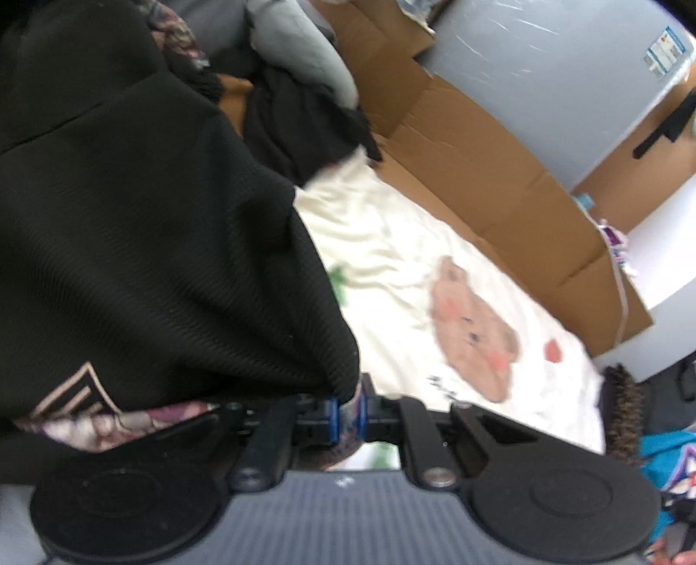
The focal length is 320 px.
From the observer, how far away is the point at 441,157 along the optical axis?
0.63 metres

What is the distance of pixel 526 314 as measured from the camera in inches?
20.12

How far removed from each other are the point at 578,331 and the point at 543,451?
2.683 feet

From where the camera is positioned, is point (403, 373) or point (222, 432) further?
point (403, 373)

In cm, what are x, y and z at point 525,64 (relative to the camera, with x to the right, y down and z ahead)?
(36.7, -48.4, 43.0)

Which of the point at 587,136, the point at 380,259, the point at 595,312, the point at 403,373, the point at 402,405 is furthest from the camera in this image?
the point at 595,312

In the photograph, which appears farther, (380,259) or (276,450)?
(380,259)

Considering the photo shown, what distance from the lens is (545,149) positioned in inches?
20.69

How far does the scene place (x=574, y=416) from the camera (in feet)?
1.46

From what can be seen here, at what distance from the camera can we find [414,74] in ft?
1.76

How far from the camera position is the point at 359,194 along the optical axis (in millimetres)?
420

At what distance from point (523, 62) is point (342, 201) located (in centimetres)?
51.3

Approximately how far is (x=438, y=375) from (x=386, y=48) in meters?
0.64

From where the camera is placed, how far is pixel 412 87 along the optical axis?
559mm

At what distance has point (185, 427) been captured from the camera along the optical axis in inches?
3.09

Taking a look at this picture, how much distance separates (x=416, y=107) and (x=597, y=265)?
0.54 m

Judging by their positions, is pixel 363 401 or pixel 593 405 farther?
pixel 593 405

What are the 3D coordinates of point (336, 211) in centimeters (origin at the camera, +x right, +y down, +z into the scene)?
(-0.9, -11.3, 37.9)

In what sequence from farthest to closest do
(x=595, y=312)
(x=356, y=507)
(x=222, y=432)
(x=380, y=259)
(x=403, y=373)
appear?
(x=595, y=312), (x=380, y=259), (x=403, y=373), (x=222, y=432), (x=356, y=507)

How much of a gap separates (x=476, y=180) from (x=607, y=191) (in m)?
0.50

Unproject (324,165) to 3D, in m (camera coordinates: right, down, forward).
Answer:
(-0.025, -0.178, 0.386)

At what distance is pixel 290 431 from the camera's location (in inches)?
3.26

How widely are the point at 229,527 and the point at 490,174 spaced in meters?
0.72
